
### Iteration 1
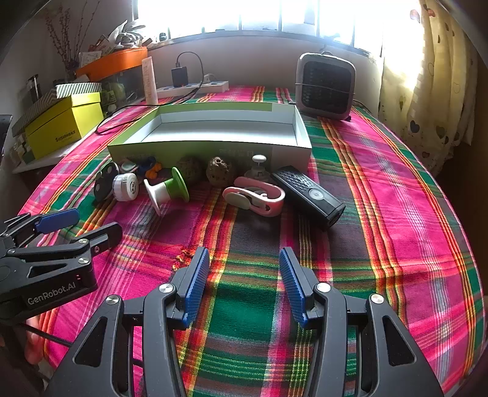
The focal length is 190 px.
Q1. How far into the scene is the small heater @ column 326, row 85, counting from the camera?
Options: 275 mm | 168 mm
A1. 275 mm


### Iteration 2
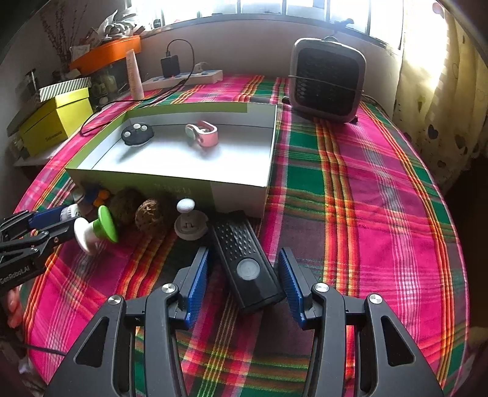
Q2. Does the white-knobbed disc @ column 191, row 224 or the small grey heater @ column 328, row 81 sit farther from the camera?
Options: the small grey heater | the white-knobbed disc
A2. the small grey heater


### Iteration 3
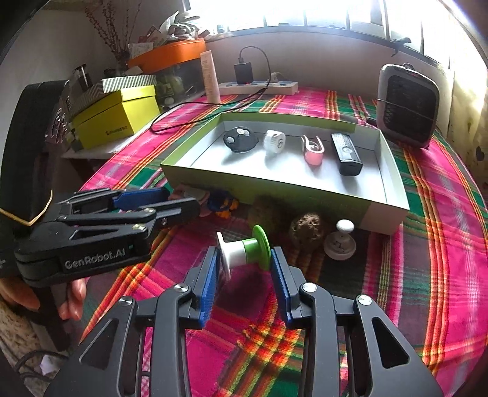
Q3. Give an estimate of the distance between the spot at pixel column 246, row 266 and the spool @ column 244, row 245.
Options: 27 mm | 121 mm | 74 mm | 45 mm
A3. 27 mm


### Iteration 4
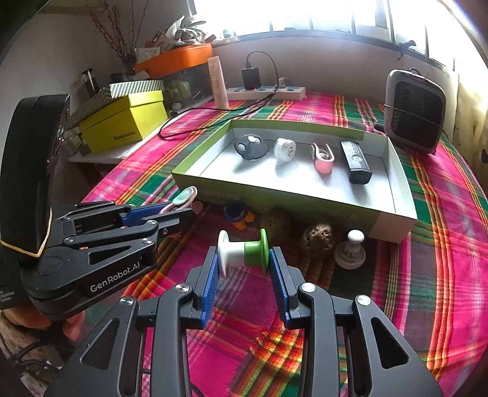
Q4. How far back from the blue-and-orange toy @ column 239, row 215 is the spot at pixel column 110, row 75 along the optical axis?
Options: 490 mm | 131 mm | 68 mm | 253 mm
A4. 490 mm

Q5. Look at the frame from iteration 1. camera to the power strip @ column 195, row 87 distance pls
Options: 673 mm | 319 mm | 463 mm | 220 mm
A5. 463 mm

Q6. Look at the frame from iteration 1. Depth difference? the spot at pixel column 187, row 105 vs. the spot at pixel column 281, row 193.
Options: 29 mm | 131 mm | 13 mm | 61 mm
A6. 131 mm

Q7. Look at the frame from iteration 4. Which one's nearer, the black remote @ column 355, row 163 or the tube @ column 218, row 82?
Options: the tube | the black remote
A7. the black remote

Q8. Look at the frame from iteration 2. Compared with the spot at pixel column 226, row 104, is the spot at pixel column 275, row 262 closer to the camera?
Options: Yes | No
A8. Yes

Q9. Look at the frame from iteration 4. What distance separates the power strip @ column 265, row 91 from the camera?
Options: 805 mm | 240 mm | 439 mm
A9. 439 mm

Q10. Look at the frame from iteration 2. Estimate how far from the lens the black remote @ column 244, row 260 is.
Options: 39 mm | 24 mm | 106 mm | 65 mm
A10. 106 mm

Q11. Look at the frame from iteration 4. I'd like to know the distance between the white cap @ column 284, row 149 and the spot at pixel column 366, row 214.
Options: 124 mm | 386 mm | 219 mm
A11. 124 mm

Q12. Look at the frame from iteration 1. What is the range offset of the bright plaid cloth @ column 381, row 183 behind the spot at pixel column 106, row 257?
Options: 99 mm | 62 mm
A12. 62 mm

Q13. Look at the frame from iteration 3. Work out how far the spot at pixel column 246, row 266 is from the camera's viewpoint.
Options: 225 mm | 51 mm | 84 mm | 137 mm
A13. 137 mm

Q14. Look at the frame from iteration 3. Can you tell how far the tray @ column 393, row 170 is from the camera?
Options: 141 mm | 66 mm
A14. 141 mm

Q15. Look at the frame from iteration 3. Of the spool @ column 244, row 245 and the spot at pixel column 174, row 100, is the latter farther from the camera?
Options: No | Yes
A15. Yes

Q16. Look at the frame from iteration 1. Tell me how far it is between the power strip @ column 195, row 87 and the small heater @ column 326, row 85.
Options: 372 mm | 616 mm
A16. 372 mm

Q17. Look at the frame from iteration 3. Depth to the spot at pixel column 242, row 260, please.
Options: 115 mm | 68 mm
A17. 115 mm

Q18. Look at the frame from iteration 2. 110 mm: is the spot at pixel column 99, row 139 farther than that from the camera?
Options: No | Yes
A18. Yes

